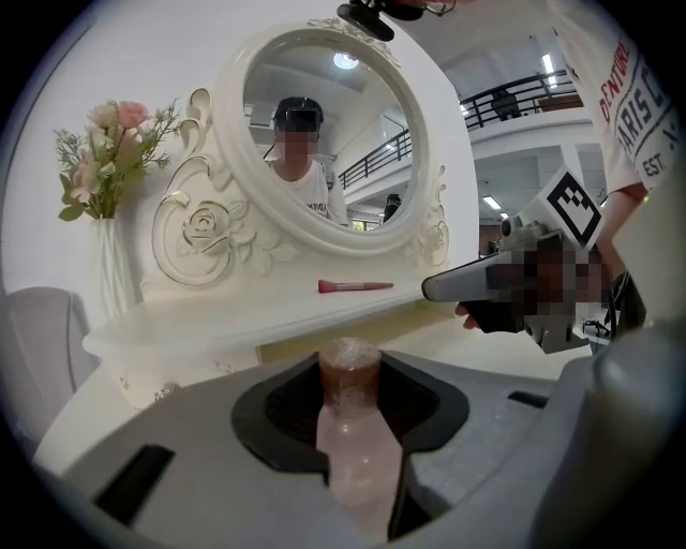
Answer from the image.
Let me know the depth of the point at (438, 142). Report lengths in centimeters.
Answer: roughly 39.5 cm
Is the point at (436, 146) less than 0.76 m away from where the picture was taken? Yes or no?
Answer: yes
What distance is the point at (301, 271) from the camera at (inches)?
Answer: roughly 10.1 in
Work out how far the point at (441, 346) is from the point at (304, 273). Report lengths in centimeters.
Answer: roughly 27.1 cm
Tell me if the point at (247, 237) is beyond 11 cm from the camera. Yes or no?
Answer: yes
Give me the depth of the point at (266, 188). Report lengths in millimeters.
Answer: roughly 199 mm
